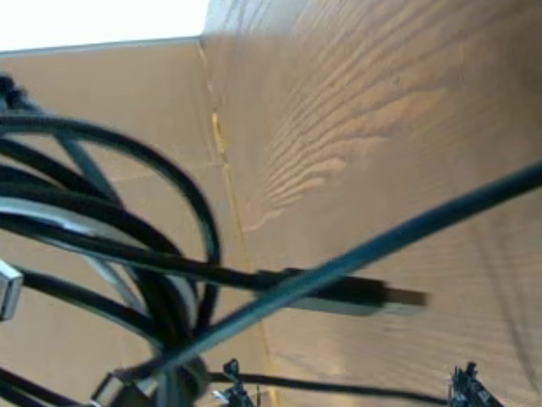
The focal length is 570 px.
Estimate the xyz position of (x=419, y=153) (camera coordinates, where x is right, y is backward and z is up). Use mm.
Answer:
(90, -333, 30)

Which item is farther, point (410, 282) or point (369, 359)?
point (369, 359)

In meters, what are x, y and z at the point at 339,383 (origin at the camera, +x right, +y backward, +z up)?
(0.072, -0.571, -0.186)

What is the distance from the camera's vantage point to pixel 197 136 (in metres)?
0.951

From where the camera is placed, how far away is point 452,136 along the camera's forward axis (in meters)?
0.296

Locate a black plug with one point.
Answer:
(355,294)

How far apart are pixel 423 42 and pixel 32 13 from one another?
68.7 cm

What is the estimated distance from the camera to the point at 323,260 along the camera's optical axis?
0.549 metres

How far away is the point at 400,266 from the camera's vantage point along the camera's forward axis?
385 millimetres

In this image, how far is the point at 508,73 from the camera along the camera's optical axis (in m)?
0.244

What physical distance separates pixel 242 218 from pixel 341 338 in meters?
0.401

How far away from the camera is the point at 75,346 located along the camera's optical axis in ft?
2.814

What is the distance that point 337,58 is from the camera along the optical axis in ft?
1.407

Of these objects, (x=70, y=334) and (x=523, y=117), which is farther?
(x=70, y=334)

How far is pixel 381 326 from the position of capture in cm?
43.6

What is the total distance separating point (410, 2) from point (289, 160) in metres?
0.302

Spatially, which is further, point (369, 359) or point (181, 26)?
point (181, 26)

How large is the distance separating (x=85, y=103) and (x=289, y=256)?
0.447m
